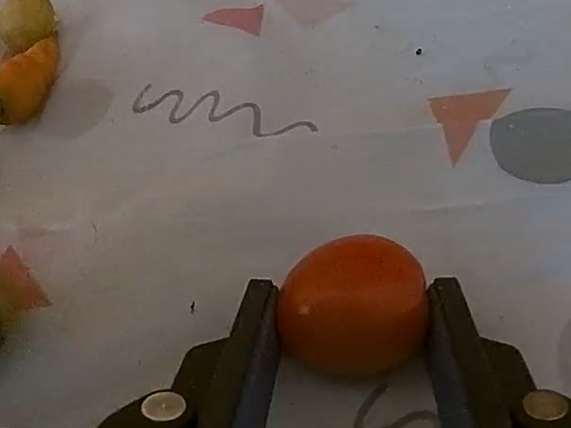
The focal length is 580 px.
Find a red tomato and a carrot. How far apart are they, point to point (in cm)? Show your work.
Red tomato: pixel (354, 315), depth: about 10.6 cm
Carrot: pixel (14, 90), depth: about 17.2 cm
Difference in the image plane: about 12.4 cm
Depth difference = 17.2 - 10.6 = 6.6 cm
Total distance = sqrt(difference in the image plane^2 + depth difference^2) = sqrt(12.4^2 + 6.6^2) = 14.0 cm
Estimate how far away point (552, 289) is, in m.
0.123
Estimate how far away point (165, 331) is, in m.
0.123
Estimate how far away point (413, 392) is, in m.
0.109
